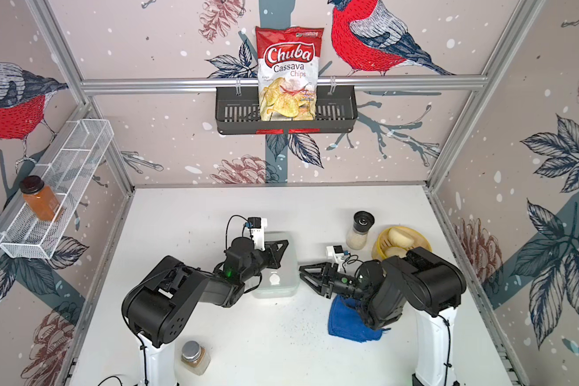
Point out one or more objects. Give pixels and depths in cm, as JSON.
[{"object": "salt grinder black top", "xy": [363, 221], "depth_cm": 97.7}, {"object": "orange sauce bottle black cap", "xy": [39, 199], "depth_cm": 67.3}, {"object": "red cassava chips bag", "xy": [287, 58], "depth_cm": 86.4}, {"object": "small jar silver lid", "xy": [191, 351], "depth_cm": 74.0}, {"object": "aluminium horizontal frame bar", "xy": [88, 85], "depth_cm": 94.2}]
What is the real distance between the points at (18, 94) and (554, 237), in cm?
130.6
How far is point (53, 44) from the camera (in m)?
0.837
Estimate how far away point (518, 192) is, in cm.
87.8
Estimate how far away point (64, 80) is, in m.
0.904
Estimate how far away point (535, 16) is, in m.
0.794
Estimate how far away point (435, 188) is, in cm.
125.7
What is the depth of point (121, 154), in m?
1.169
